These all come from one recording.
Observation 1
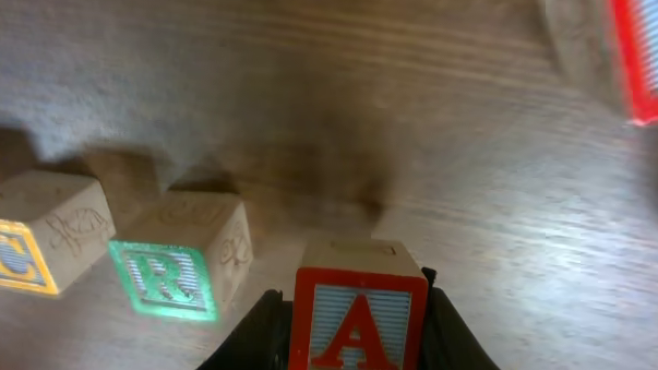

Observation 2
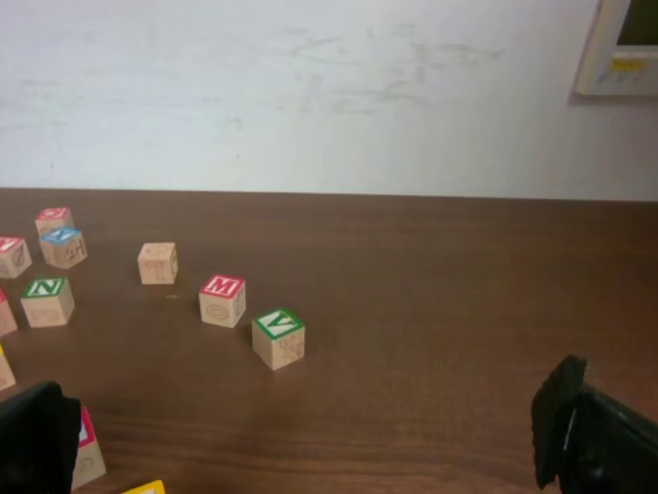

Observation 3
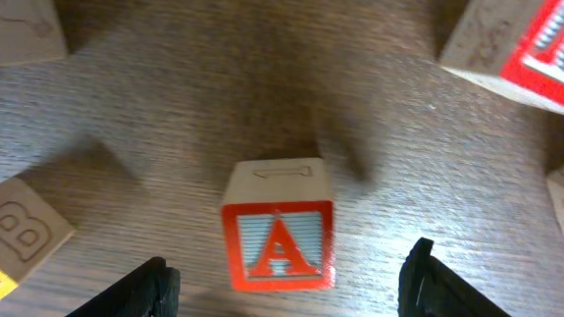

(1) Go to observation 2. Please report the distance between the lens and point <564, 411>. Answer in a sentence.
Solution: I'd estimate 88 millimetres.
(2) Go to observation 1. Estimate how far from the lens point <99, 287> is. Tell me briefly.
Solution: 164 millimetres.
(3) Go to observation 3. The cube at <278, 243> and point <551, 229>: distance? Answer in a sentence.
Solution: My estimate is 108 millimetres.
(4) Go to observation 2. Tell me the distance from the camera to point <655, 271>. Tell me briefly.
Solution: Somewhere near 491 millimetres.
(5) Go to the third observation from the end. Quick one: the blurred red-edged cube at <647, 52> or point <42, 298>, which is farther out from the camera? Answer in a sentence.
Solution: It's point <42, 298>.
